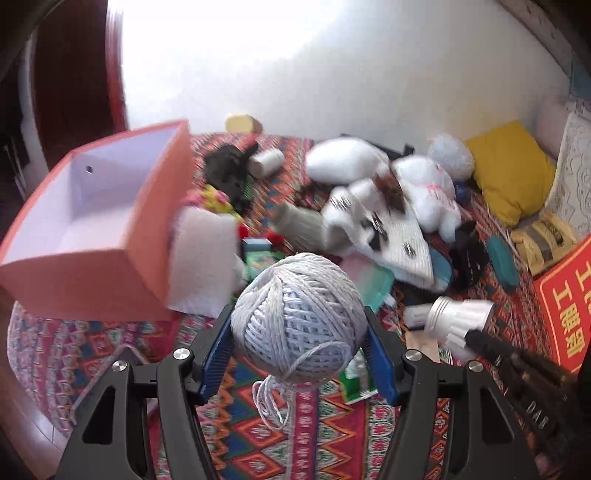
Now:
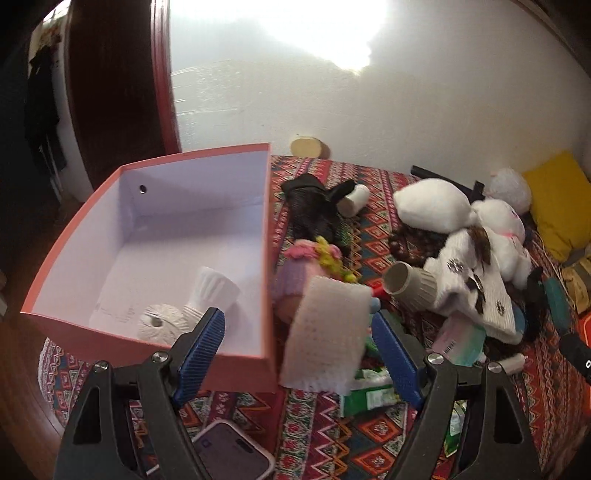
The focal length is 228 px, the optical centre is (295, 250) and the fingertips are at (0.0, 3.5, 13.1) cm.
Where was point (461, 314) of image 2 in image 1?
[360, 255]
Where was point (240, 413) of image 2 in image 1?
[142, 340]
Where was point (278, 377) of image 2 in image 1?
[165, 299]
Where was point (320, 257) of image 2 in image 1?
[205, 201]
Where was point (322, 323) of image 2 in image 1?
[191, 246]
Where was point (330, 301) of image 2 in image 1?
[196, 227]
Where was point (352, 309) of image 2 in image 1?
[217, 235]
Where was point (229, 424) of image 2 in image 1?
[132, 348]
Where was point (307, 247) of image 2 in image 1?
[195, 194]
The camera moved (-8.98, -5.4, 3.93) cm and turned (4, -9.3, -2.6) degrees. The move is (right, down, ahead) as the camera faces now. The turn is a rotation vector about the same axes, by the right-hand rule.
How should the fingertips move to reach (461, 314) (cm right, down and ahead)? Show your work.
In image 1: (360, 255)
Lens distortion: too large to triangulate
Depth ~ 22.8 cm
Right of the camera ~ 21.3 cm
Down from the camera ~ 8.2 cm
Offset = (right, down, depth) - fingertips = (21.3, 8.2, 22.8) - (0.0, 3.5, 13.1) = (21.3, 4.7, 9.7) cm
Is that point where the fingertips would close? no
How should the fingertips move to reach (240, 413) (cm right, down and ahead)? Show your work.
In image 1: (142, 340)
Lens distortion: too large to triangulate
Depth ~ 18.1 cm
Right of the camera ~ -5.5 cm
Down from the camera ~ 16.4 cm
Offset = (right, down, depth) - fingertips = (-5.5, 16.4, 18.1) - (0.0, 3.5, 13.1) = (-5.5, 12.9, 5.0) cm
Is that point where the fingertips would close? no
